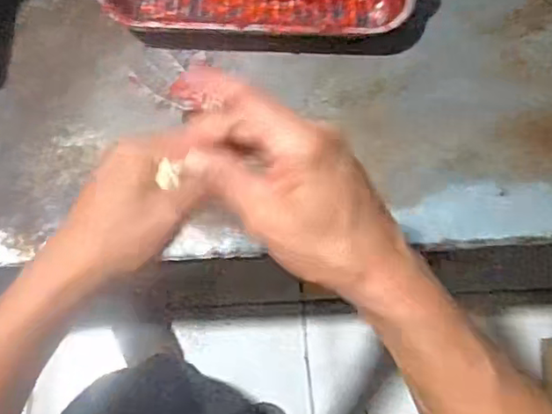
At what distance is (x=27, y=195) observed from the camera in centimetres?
70.5

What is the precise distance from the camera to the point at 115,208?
0.361 metres

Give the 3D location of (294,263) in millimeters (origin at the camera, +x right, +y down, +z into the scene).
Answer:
(9, 28, 336)

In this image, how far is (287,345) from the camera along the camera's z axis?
140.3cm

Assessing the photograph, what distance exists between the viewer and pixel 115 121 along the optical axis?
74.5 cm

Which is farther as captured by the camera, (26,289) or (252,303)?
(252,303)

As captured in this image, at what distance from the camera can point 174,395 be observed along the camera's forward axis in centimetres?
133.3

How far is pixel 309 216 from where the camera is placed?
1.069 ft

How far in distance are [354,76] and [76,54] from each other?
0.358 meters

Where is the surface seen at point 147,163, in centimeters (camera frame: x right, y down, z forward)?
(-8.1, -2.8, 37.0)

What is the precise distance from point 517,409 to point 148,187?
231 mm

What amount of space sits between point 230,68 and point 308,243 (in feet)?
1.568

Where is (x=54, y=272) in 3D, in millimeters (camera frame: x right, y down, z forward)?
(-128, 36, 348)

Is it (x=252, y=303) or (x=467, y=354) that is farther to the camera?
(x=252, y=303)

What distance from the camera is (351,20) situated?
0.777m

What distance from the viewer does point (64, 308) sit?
13.70 inches

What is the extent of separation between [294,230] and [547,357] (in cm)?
111.8

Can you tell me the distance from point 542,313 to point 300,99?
903mm

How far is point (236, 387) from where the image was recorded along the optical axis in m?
1.376

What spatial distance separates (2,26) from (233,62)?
30.5 centimetres
